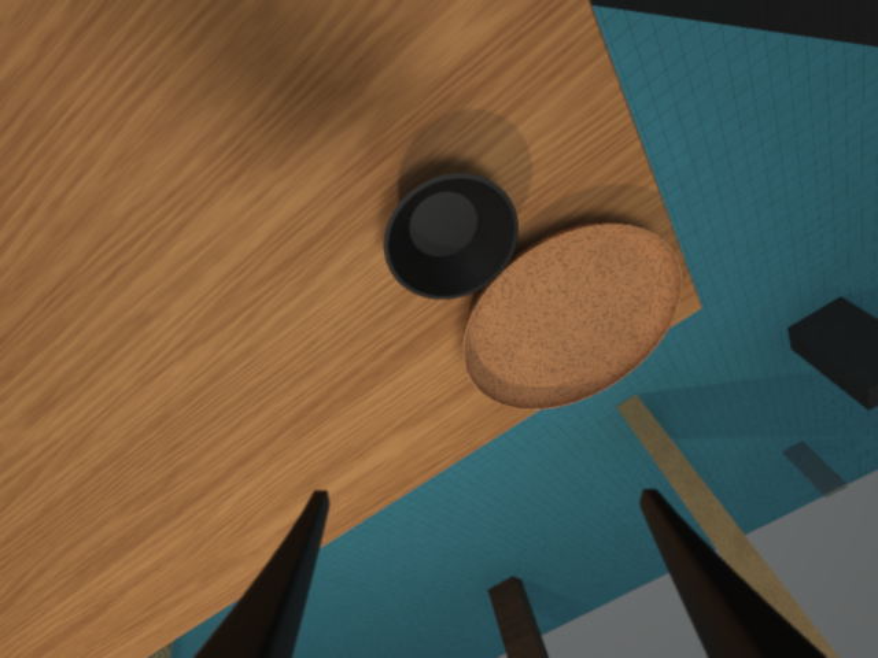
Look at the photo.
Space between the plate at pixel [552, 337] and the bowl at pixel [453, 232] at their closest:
0.009m
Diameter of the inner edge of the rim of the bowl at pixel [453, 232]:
0.091m
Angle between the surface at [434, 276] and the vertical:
37°
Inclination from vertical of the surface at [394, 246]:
37°
